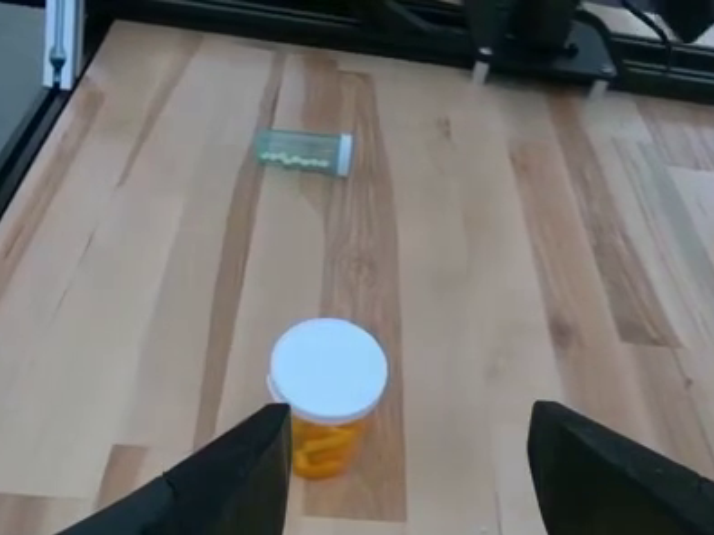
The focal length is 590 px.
The approach depth from the fingertips to the bottle at (328, 407) is about 95 mm.
Seen from the wrist camera, the bottle at (328, 407) is offset from the fingertips by 22 mm left.
